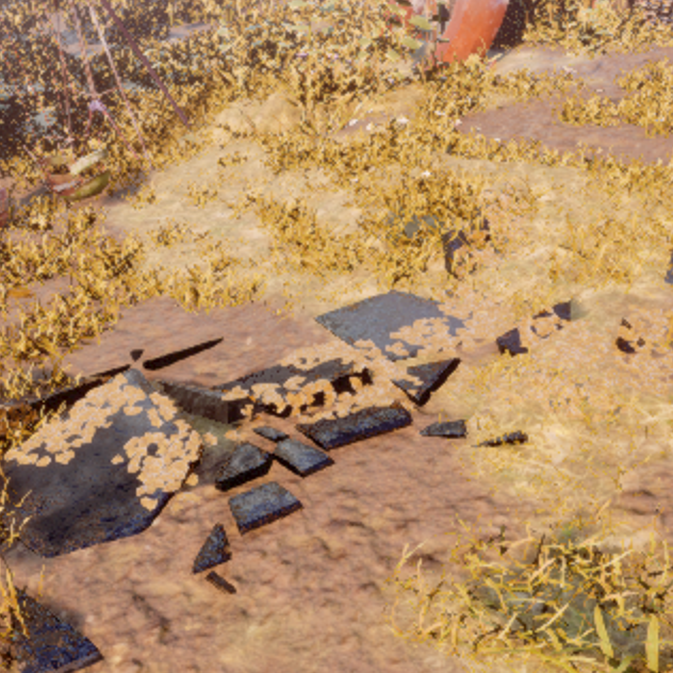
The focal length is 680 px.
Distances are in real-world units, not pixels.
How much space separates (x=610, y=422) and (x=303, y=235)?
6317 mm

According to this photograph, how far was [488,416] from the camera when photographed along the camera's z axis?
7.43m

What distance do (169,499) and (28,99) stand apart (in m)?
23.9

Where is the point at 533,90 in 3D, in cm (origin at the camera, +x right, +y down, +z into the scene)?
(457, -582, 1774)

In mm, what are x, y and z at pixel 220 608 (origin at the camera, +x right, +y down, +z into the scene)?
(-997, 2306, 5517)

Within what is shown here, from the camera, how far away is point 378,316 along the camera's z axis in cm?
974

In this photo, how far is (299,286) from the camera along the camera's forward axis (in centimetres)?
1083

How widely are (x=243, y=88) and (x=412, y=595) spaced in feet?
57.5

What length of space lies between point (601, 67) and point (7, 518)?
806 inches

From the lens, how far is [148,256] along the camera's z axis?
12101mm

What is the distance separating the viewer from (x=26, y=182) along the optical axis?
1815cm

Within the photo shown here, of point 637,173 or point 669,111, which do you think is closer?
point 637,173

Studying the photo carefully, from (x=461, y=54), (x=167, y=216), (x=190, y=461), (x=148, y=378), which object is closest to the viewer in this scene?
(x=190, y=461)

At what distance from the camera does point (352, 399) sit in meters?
8.00

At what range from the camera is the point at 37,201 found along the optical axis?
17.4 metres

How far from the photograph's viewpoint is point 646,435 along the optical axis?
6.86 m

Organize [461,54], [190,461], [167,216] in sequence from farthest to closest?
1. [461,54]
2. [167,216]
3. [190,461]

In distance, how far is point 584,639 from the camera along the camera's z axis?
519cm

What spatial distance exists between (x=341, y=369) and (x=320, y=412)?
2.47 feet

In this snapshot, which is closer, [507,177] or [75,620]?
[75,620]

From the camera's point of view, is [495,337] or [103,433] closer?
[103,433]

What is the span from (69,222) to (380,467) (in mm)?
9995

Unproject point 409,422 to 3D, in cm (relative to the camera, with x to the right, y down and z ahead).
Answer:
(74, 96, 745)
